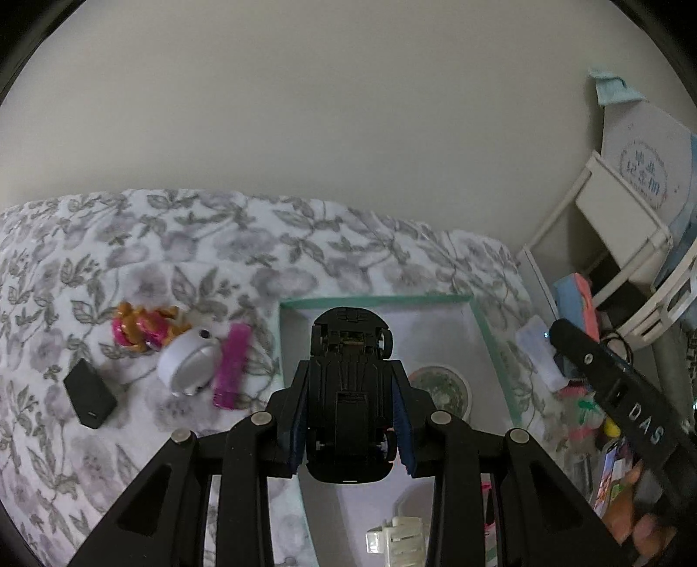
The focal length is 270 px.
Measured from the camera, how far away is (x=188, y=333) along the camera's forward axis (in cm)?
18.3

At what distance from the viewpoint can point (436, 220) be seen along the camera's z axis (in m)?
0.432

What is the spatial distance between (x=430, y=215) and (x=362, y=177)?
0.138 meters

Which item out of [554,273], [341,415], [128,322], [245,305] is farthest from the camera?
[554,273]

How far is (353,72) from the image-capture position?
0.246 meters

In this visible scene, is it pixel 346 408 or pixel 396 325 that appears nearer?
pixel 346 408

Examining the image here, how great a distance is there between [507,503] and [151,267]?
338 mm

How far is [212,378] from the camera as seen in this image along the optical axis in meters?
0.208

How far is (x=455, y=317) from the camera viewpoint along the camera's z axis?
31.2 cm

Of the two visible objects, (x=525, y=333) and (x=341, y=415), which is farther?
(x=525, y=333)

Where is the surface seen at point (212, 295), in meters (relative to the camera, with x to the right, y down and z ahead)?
(-0.139, -0.004, 0.252)

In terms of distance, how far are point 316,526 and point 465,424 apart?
17.5 centimetres

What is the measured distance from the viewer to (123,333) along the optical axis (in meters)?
0.176

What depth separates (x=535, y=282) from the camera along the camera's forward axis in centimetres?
45.0

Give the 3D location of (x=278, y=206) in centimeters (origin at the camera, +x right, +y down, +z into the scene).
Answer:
(-9.6, -12.9, 35.0)

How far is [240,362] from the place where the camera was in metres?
0.219

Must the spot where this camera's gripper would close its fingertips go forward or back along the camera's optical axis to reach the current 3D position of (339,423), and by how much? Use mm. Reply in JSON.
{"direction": "back", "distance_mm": 40}

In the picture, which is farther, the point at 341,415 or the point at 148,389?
the point at 148,389

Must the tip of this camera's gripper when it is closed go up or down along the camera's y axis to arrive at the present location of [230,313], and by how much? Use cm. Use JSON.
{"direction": "up", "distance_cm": 2.1}

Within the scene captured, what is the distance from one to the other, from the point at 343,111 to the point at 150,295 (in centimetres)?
32.4

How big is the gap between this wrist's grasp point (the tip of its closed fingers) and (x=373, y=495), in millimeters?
142

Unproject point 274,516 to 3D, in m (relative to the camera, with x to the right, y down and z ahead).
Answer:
(-0.058, 0.173, 0.156)

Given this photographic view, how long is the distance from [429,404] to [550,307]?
1.562 feet

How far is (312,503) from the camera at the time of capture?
169mm

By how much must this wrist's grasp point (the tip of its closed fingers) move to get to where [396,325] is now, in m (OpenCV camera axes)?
(0.053, -0.007, 0.155)

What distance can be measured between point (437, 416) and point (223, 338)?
211 mm

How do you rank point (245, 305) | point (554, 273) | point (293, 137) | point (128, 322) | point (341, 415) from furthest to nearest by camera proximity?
point (554, 273) → point (293, 137) → point (245, 305) → point (128, 322) → point (341, 415)
